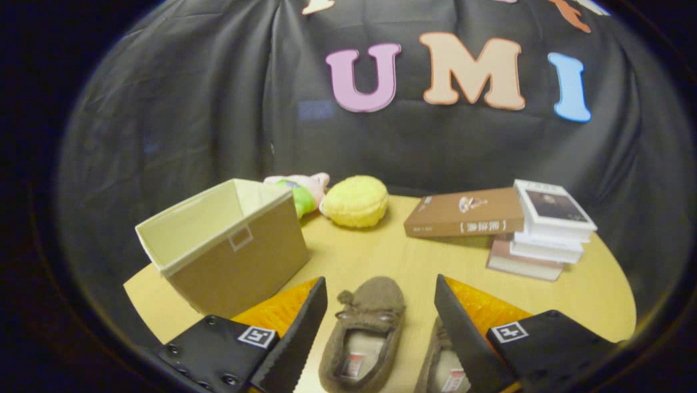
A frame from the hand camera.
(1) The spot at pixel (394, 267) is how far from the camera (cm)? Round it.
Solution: It's 39 centimetres away.
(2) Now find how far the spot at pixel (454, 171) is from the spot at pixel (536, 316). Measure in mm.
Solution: ~713 millimetres
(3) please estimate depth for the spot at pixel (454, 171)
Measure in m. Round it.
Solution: I'd say 0.69 metres.
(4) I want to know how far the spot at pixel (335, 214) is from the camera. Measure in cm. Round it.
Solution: About 50 centimetres from the camera.
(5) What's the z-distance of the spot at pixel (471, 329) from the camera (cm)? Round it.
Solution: Maybe 7 centimetres.
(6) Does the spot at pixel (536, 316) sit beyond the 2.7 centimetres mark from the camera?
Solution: yes
